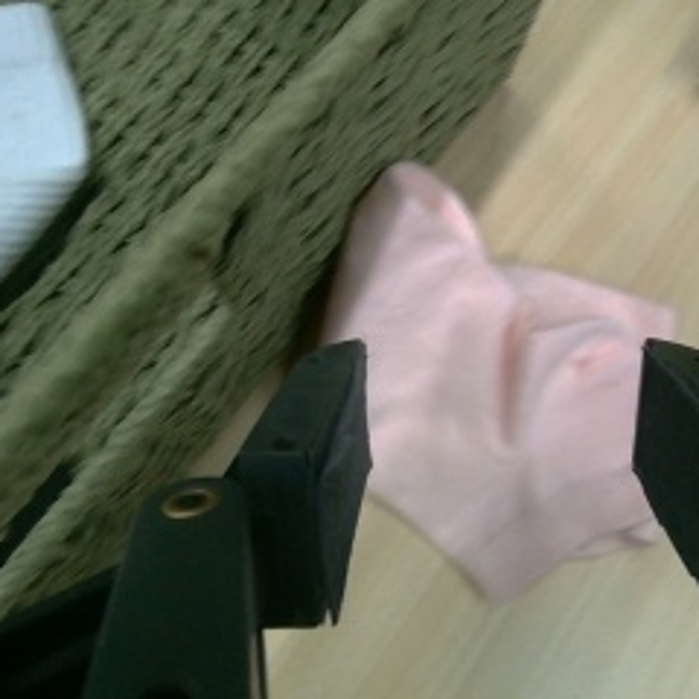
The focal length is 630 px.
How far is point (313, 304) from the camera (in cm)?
20.4
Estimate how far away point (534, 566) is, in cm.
21.3
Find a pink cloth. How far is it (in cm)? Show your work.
Position in the image: (505, 342)
Opposite edges: (417, 527), (562, 278)
Apparent size = √((562 − 417)² + (527 − 278)²) = 288 px
Actual size ≈ 9.9 cm
Distance from the camera = focal length × actual size / apparent size = 630 × 9.9 / 288 = 21.7 cm
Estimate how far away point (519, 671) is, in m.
0.21
